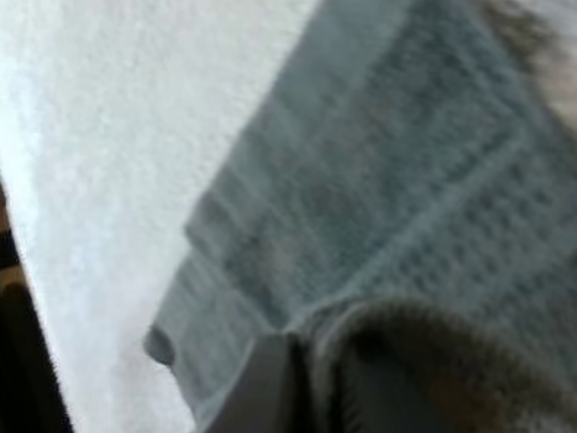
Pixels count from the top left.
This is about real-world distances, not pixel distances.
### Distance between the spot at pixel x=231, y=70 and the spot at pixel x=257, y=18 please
about 2.9 cm

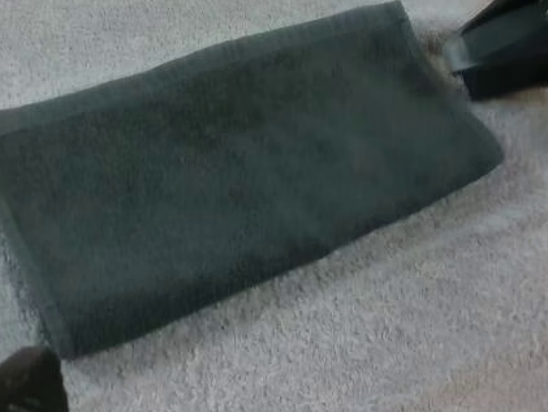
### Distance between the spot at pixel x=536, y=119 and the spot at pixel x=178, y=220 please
about 20.7 cm

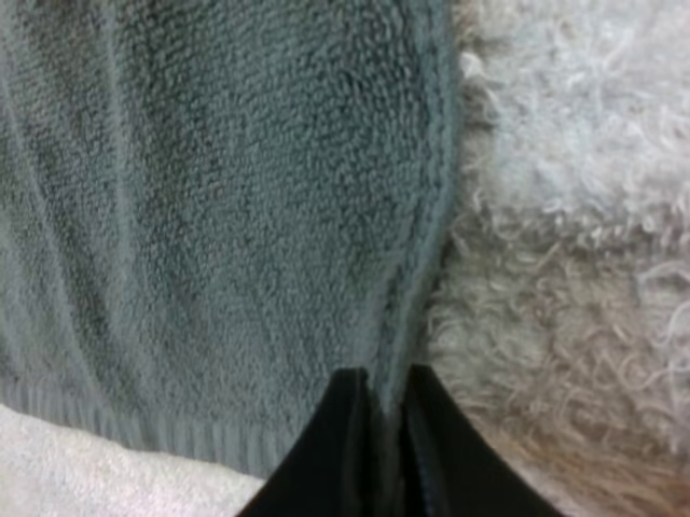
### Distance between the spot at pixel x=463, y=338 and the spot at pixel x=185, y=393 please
about 8.8 cm

